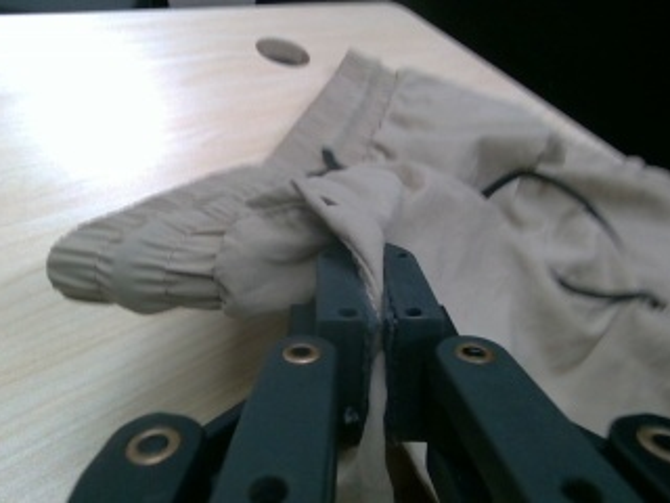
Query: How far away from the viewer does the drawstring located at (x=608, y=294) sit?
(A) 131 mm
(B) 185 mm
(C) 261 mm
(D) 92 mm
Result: C
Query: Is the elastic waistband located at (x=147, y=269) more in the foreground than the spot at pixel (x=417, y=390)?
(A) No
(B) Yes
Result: A
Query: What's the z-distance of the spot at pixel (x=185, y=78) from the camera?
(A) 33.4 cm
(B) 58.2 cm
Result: A
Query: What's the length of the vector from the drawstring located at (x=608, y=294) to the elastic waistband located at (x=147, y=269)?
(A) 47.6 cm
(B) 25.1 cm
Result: B
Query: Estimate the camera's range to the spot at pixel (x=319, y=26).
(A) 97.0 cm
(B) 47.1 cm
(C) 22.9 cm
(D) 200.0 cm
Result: B
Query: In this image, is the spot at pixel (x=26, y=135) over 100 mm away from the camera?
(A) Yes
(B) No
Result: A
